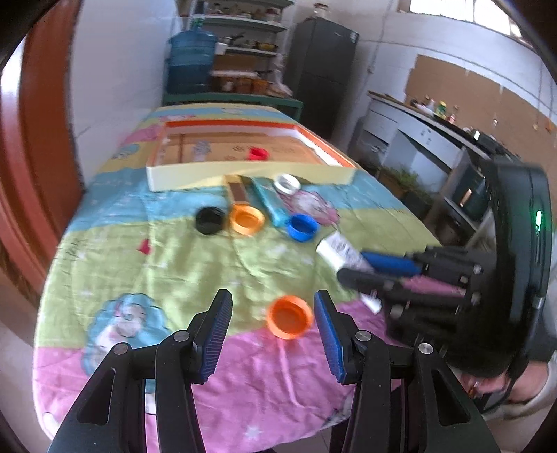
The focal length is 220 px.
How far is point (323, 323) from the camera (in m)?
0.10
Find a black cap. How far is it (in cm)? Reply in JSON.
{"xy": [210, 220], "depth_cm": 20.3}
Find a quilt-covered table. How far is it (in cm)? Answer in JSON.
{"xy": [139, 265], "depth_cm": 15.4}
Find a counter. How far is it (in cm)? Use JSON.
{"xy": [418, 132], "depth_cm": 99.1}
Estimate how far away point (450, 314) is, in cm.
8.0
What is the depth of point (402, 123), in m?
1.09
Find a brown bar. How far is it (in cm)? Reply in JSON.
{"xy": [238, 193], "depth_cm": 22.6}
